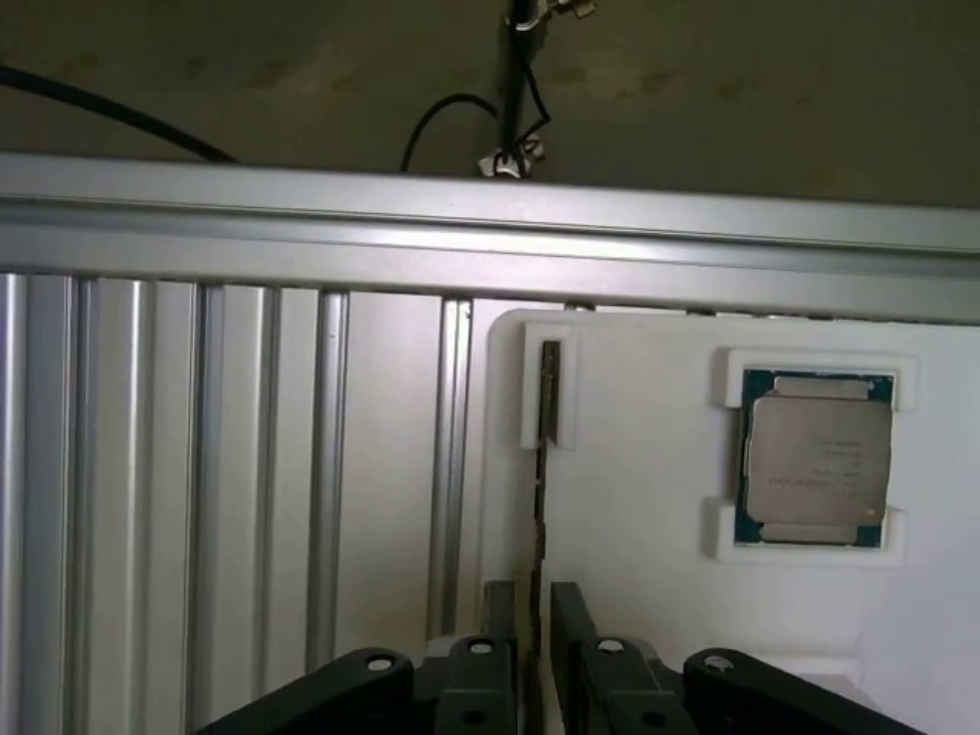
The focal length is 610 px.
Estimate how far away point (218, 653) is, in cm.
19.6
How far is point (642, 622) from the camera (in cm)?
18.9
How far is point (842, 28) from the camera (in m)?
1.066
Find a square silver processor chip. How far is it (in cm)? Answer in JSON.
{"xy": [818, 463], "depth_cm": 17.7}
